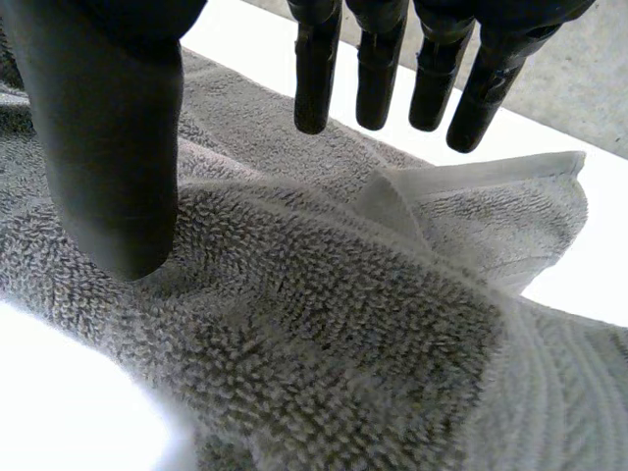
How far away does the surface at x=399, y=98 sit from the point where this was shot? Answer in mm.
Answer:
Around 518 mm.
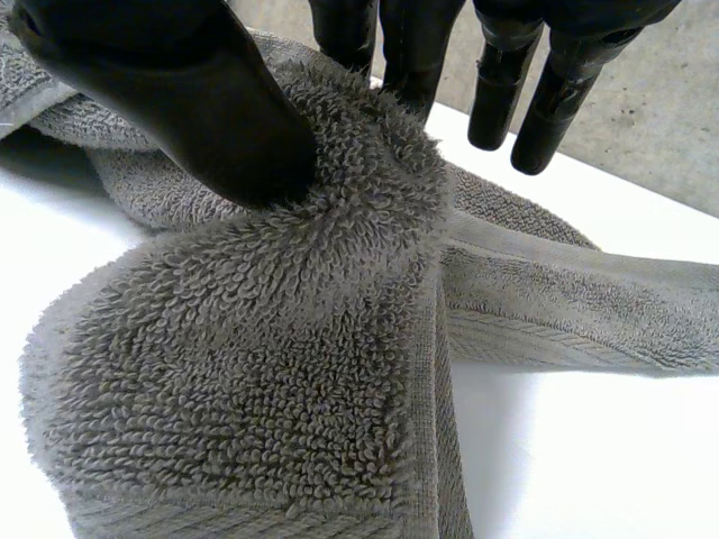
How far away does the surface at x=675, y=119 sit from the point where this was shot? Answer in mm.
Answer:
Around 527 mm.
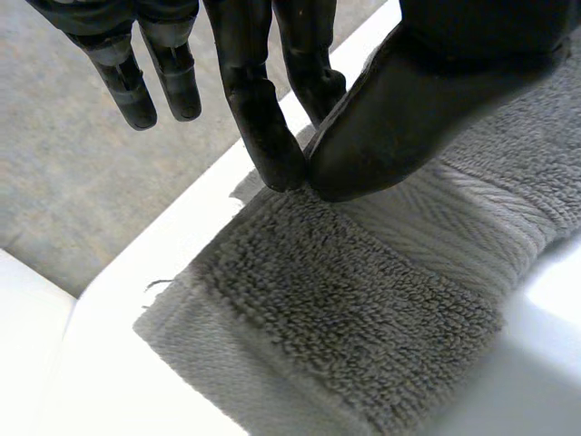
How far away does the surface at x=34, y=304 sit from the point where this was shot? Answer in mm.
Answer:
Around 522 mm.
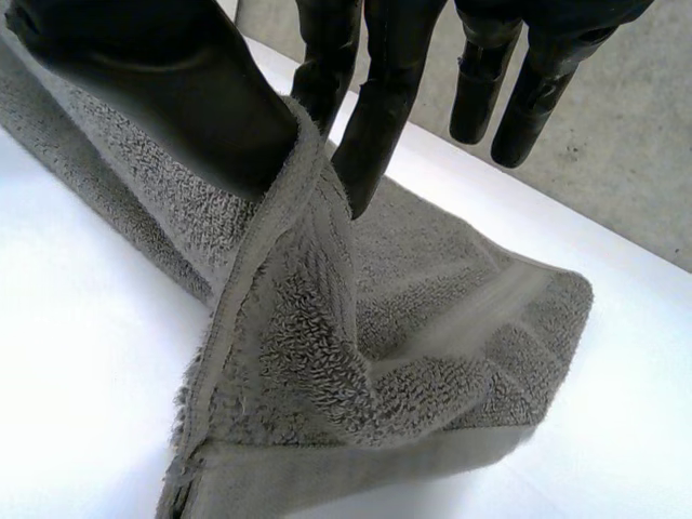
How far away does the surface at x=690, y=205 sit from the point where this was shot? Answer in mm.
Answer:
Around 562 mm.
